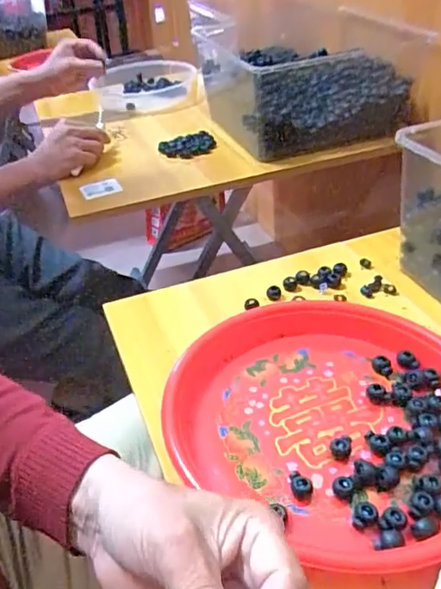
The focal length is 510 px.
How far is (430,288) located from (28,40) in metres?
1.400

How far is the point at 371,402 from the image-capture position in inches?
16.87

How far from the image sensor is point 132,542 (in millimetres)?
223

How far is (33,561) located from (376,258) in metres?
0.463

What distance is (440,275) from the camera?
55.5 centimetres

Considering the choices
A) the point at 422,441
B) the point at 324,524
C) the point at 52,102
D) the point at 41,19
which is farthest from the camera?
the point at 41,19

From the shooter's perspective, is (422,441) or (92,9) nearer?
(422,441)

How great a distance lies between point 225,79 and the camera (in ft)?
3.466

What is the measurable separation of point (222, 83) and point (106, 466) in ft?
3.060

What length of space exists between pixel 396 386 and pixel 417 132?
0.261m

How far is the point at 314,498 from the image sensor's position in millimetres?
359

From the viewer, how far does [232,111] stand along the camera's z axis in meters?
1.029

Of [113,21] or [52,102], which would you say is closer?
[52,102]

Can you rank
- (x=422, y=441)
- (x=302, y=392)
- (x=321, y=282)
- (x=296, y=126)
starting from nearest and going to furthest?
(x=422, y=441) < (x=302, y=392) < (x=321, y=282) < (x=296, y=126)

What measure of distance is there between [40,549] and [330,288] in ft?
1.232

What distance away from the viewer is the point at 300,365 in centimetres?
46.5

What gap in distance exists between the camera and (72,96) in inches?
44.79

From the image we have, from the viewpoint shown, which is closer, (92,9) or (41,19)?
(41,19)

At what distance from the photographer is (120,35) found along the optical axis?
2279 mm

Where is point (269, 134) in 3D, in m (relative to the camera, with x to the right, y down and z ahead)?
(0.079, -0.262, 0.877)

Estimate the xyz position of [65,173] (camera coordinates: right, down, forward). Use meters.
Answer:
(-0.248, -0.190, 0.806)

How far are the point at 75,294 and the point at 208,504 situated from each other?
71.3 cm

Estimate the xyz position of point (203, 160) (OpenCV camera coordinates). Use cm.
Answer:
(-2.9, -21.6, 85.1)
